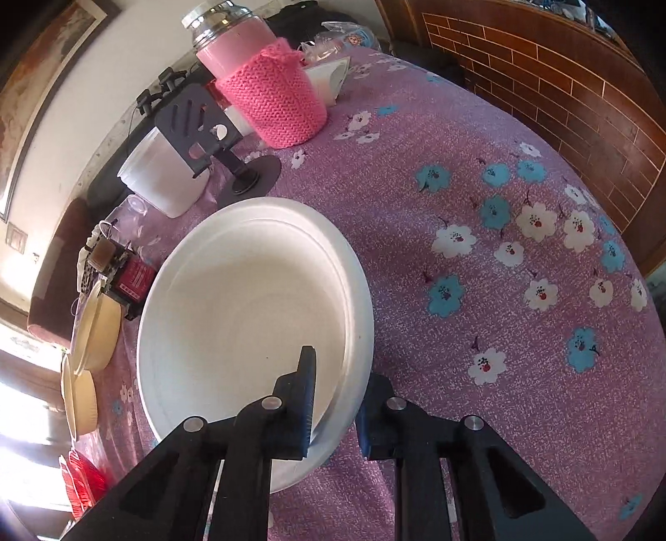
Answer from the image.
i need the depth for the white bowl located at <250, 308>
16cm
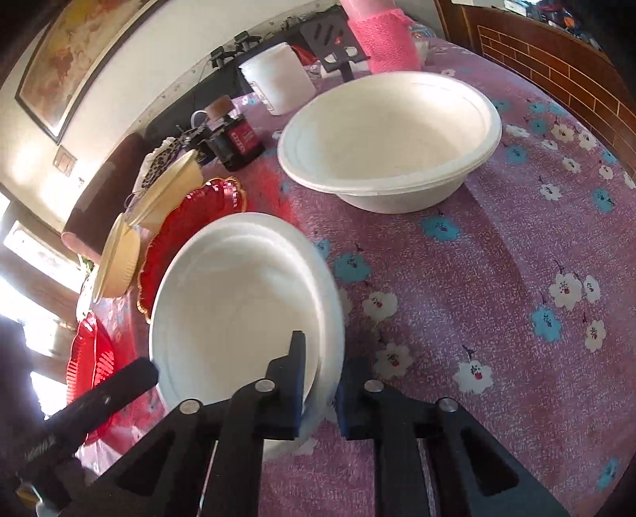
i need the depth for the purple flowered tablecloth located at <497, 318>
10cm
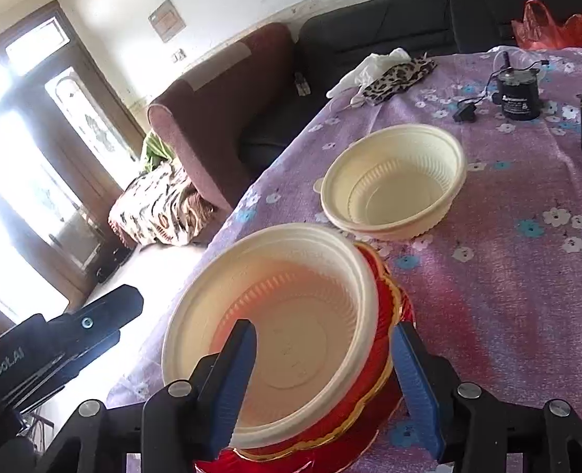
i need the depth for the purple flowered cloth located at <562, 259>
19cm
